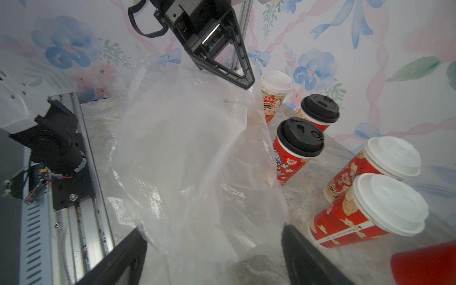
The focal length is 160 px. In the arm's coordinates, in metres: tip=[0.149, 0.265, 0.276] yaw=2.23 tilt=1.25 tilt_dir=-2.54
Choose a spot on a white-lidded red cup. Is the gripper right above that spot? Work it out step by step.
White-lidded red cup: at (380, 208)
Going straight down, the gripper lands: below the picture
Error right in the picture ≈ 0.259 m
Error up in the picture ≈ 0.073 m
Picture right, in the arm's axes = (cos(yaw), sin(yaw)) = (cos(2.23), sin(2.23)) = (-0.612, 0.790)
Picture up, in the arm's axes = (-sin(yaw), cos(yaw)) = (-0.790, -0.612)
Move = error right × picture right + error up × picture up = 0.259 × (-0.612, 0.790) + 0.073 × (-0.790, -0.612) = (-0.216, 0.160) m
New position = tip + move = (0.149, 0.265) + (-0.216, 0.160) = (-0.067, 0.425) m
Length of the move = √((-0.216)² + 0.160²) = 0.269 m
Lined up (within 0.02 m)? 0.269 ≥ 0.02, so no
